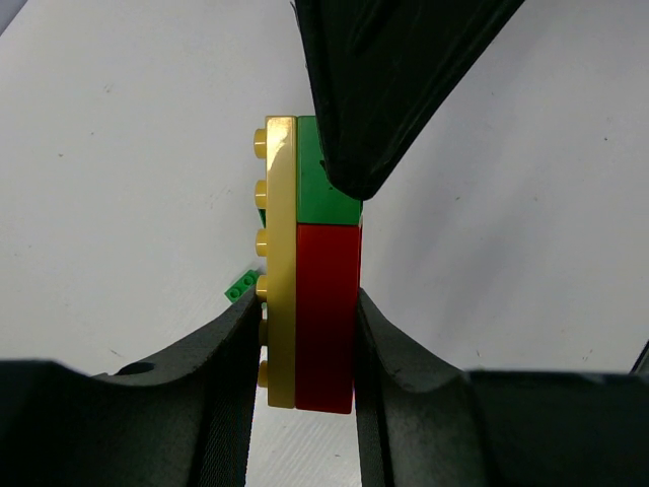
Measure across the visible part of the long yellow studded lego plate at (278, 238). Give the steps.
True size ≈ 9.4 cm
Edge pixels: (276, 117), (276, 406)
Size in the image = 406 - 117 = 289 px
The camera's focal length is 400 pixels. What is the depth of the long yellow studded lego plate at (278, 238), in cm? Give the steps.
Distance = focal length * true size / size in the image = 400 * 9.4 / 289 = 13.0 cm
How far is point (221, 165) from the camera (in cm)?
38.2
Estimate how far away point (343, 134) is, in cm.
9.6
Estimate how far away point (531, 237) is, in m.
0.347
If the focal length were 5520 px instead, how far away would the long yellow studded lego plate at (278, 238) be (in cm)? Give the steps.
Distance = focal length * true size / size in the image = 5520 * 9.4 / 289 = 179.5 cm
